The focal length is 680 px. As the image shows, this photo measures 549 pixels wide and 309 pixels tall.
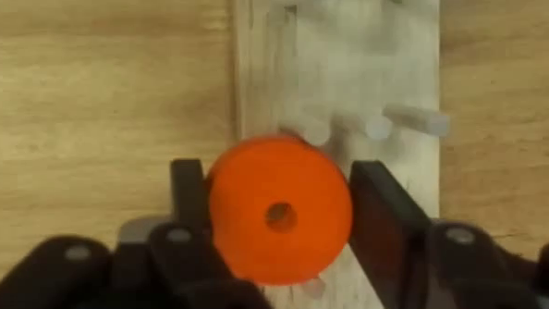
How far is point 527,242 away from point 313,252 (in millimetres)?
84

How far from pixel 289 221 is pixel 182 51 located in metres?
0.06

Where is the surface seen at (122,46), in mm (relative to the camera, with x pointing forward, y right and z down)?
(184, -42, -30)

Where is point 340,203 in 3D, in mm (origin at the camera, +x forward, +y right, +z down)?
(166, 15, 11)

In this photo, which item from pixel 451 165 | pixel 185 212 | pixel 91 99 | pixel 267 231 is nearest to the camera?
pixel 185 212

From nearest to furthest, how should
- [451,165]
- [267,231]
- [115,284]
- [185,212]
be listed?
[115,284]
[185,212]
[267,231]
[451,165]

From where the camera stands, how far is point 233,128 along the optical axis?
19.5cm

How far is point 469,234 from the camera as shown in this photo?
0.14 m

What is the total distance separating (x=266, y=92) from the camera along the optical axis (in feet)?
0.62

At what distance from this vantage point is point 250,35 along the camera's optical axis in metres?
0.18

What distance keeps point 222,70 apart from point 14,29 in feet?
0.20

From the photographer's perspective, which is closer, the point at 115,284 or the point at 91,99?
the point at 115,284

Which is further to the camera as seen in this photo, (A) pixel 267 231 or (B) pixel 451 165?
(B) pixel 451 165

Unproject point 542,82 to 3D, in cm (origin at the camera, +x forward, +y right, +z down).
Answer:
(21.1, 7.5, -2.1)

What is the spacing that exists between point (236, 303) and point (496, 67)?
13.5 cm

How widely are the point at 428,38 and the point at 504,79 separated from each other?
2.9cm

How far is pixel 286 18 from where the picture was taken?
186 millimetres

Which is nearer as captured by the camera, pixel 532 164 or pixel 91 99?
pixel 91 99

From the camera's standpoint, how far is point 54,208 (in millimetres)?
189

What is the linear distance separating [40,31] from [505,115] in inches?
5.31

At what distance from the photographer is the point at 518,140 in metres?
0.21

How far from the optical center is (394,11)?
0.625 feet

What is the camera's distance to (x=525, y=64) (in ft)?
0.68
